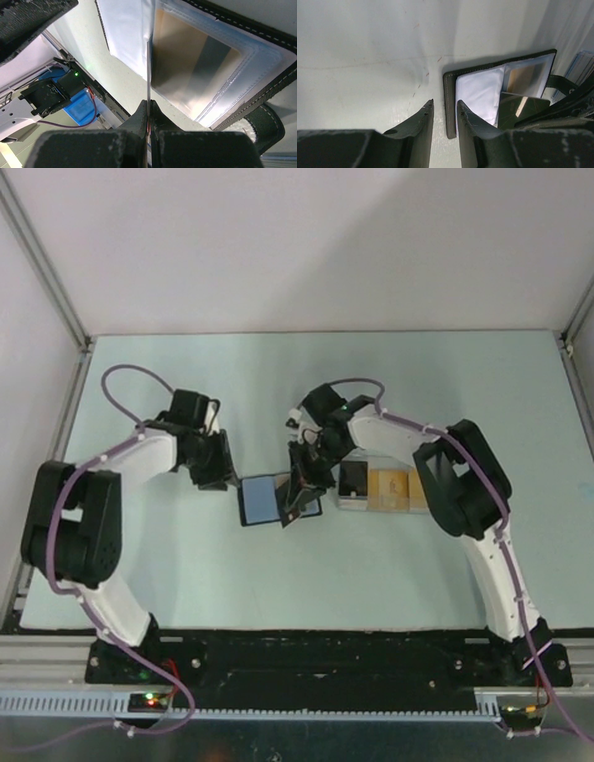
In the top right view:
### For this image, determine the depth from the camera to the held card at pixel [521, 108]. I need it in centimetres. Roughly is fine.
~19cm.

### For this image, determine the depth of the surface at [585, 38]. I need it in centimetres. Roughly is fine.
~21cm.

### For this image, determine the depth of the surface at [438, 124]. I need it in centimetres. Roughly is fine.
~19cm.

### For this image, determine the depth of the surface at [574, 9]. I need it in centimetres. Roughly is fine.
~17cm.

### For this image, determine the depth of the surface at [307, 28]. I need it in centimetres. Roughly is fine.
~10cm.

